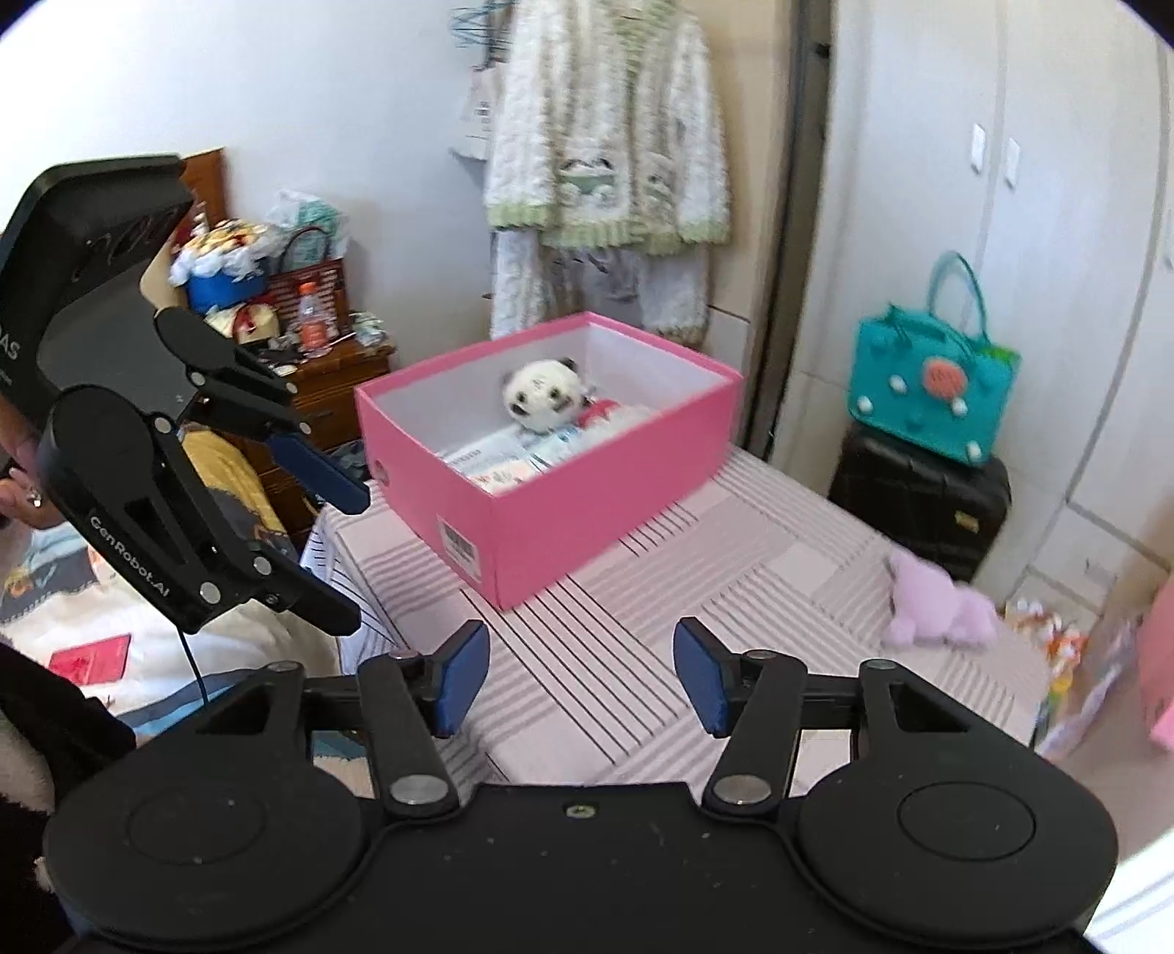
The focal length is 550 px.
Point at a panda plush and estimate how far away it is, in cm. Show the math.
Pixel: (540, 393)
Edges: (508, 410), (582, 380)
Size in pixels = sqrt((582 - 508)**2 + (410 - 380)**2) = 80 px
True size ~ 7.8 cm
Distance = focal length * true size / size in pixels = 550 * 7.8 / 80 = 53.6 cm
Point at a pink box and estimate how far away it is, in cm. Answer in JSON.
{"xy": [588, 507], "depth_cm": 40.1}
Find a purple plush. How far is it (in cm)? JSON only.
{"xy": [943, 606], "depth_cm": 36.2}
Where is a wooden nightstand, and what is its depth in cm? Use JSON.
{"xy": [331, 390], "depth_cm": 113.9}
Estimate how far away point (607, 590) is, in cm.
41.8
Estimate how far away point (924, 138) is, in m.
0.697
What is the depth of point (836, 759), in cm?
30.0
